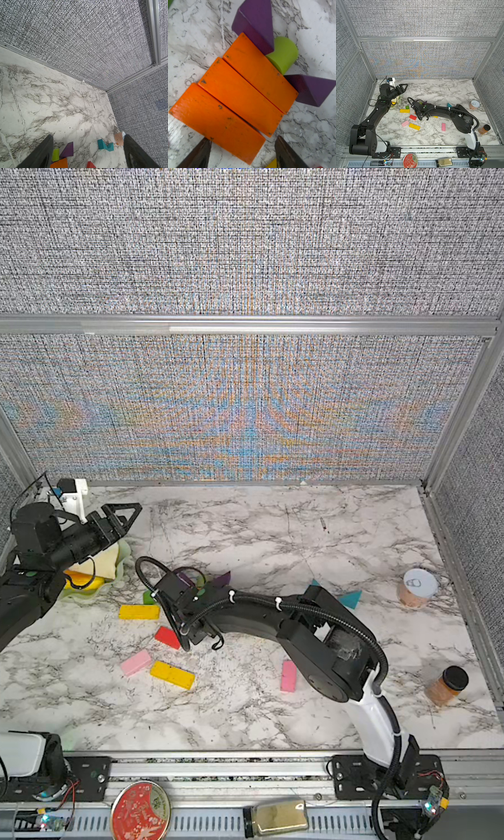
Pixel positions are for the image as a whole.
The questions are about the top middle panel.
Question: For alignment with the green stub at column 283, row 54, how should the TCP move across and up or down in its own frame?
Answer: Right 4.0 cm, then up 7.0 cm

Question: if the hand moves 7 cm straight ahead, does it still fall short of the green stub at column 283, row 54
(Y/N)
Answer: N

